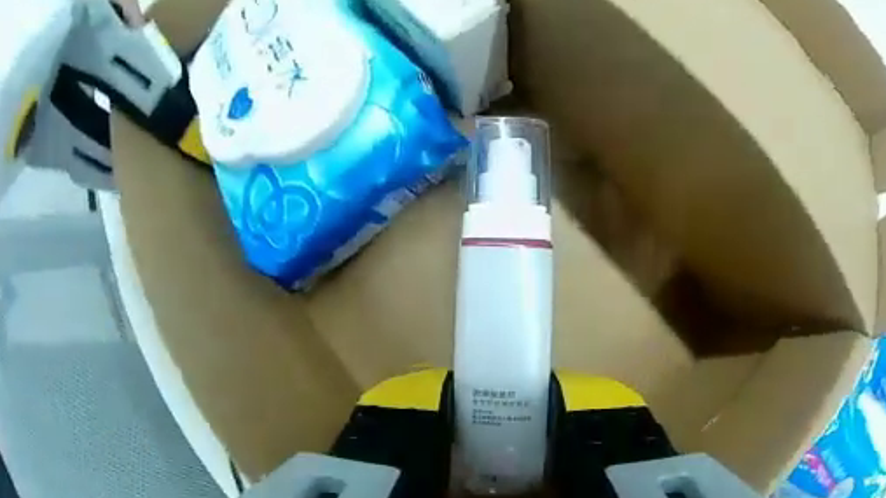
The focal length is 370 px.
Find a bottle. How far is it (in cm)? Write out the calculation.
Location: (502, 297)
Edge pixels: (457, 305), (553, 307)
Span in pixels = sqrt((553 - 457)^2 + (307 - 305)^2) = 96 px
Physical span ≈ 2.7 cm
Distance = focal length * physical span / span in pixels = 370 * 2.7 / 96 = 10.4 cm
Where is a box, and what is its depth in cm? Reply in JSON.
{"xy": [741, 182], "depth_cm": 8.0}
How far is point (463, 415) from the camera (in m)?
0.09
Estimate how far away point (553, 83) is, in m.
0.13
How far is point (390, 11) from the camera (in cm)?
12.7
